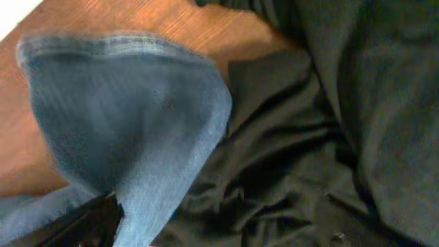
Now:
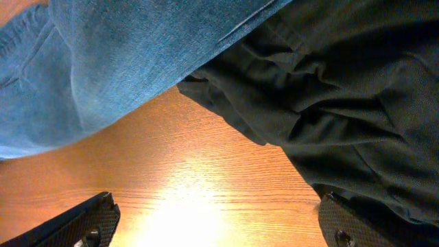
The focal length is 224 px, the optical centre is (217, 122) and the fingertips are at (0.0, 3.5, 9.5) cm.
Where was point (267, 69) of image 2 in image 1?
[203, 202]
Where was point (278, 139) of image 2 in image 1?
out of view
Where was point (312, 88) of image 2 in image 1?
[240, 209]
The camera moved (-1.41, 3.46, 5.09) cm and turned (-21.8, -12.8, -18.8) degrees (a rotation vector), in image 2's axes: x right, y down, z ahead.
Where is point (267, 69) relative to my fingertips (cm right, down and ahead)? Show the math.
Same point in image 1: (203, 202)
Lens distortion: small
Corrected for the turn = (203, 202) rotated by (21.8, 12.8, 18.8) degrees = (242, 115)
Shift in y = 115 - 69 = 46 px
Pixels from centre = 115 - 122 = -7 px
Depth = (focal length × move down - pixels from centre × move ahead) / shift = (224 × 3.46 - (-7) × 5.09) / 46 = (775.04 - (-35.63)) / 46 = 810.67 / 46 = 17.6 cm
Right of the camera = (x - centre x) × depth / focal length = (267 - 217) × 17.6 / 224 = 3.9 cm
Down from the camera = (y - centre y) × depth / focal length = (69 - 122) × 17.6 / 224 = -4.2 cm
Offset = (right, down, depth) - fingertips = (3.9, -4.2, 17.6) - (0.0, 3.5, 9.5) = (3.9, -7.7, 8.1) cm
Would closing now pinch that exact spot? no
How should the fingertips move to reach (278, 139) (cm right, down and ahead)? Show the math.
Same point in image 1: out of view, so can't triangulate
Depth by eye ≈ 17.5 cm
Right of the camera = (x - centre x) × depth / focal length = (278 - 217) × 17.5 / 224 = 4.8 cm
Down from the camera = (y - centre y) × depth / focal length = (139 - 122) × 17.5 / 224 = 1.3 cm
Offset = (right, down, depth) - fingertips = (4.8, 1.3, 17.5) - (0.0, 3.5, 9.5) = (4.8, -2.2, 8.0) cm
Would closing now pinch that exact spot? no
